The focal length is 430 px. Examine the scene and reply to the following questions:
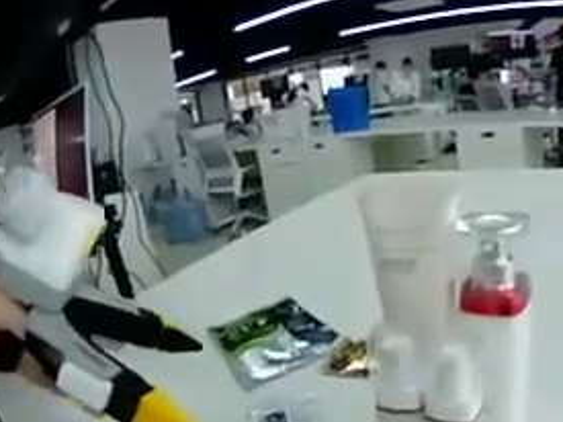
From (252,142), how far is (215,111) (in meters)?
2.512

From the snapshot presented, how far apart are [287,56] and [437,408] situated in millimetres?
5725

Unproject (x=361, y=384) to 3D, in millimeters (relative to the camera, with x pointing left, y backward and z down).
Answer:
(-67, -355, 153)

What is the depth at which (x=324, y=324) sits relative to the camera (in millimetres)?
470

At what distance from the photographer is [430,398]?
0.189 metres

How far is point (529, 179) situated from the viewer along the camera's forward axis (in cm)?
90.3

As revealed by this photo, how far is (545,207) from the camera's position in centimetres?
68.7

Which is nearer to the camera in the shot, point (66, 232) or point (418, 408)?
point (418, 408)

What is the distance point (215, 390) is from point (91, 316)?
16.7 centimetres

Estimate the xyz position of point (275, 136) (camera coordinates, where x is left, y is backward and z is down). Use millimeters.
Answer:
(59, -3294, -575)

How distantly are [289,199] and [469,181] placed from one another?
2.238 meters

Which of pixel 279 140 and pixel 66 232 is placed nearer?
pixel 66 232

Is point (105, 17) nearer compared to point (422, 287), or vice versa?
point (422, 287)

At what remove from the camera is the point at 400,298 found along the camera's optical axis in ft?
0.805

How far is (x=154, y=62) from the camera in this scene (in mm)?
4620

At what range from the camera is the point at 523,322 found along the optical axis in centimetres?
19.9

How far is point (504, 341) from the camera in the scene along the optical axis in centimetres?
20.1

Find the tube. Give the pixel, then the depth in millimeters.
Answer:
(406, 252), 237 millimeters

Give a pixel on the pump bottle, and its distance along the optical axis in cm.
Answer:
(492, 330), 20.2 cm
